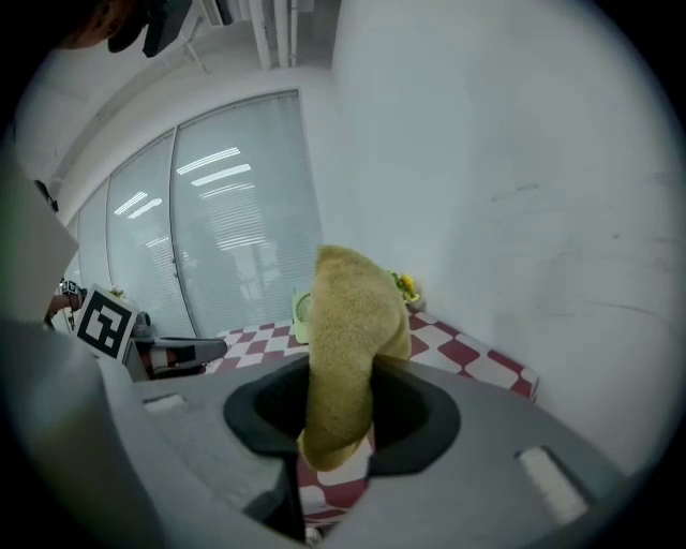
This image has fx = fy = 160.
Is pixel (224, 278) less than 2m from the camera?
yes
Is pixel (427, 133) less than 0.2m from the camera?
no
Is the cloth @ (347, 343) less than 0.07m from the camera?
no
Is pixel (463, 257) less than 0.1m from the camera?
no
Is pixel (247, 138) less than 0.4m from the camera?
no
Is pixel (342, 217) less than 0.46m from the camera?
no
